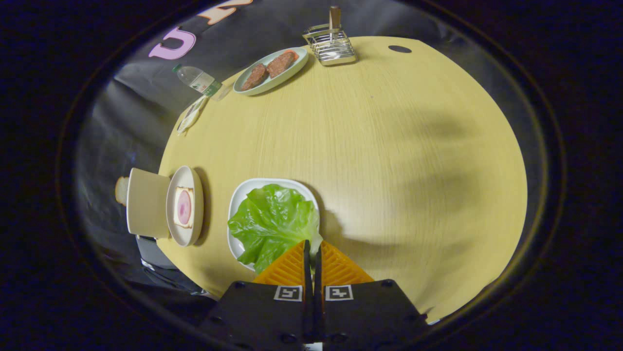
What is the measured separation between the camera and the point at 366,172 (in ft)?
0.57

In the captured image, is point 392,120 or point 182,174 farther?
point 182,174

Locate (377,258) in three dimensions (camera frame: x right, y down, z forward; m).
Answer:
(0.068, 0.096, 0.147)

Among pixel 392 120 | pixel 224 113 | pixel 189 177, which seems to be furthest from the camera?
pixel 224 113

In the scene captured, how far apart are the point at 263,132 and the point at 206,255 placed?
303mm

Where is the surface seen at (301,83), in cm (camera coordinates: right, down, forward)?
(-2.8, -21.8, 25.4)

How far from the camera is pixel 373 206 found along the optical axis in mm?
164

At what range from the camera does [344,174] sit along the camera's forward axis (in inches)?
7.24

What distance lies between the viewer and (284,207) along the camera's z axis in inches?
6.92

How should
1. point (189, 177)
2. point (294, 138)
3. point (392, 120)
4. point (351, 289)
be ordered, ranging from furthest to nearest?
1. point (189, 177)
2. point (294, 138)
3. point (392, 120)
4. point (351, 289)

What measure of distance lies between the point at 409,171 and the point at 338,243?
0.12 meters

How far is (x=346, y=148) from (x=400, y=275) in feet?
0.62

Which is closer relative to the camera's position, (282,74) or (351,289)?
(351,289)

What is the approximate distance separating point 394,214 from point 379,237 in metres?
0.03

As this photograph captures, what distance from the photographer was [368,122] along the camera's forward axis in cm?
18.8

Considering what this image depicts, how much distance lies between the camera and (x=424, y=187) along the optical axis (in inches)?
5.81

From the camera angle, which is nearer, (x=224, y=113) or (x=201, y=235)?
(x=201, y=235)

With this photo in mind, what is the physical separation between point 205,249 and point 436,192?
0.40m

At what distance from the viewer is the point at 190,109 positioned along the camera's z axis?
17.36 inches

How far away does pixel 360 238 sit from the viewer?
16.0 centimetres

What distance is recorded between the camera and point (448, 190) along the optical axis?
135mm

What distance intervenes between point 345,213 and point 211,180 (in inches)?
10.34

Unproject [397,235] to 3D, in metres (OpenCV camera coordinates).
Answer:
(0.088, 0.066, 0.146)
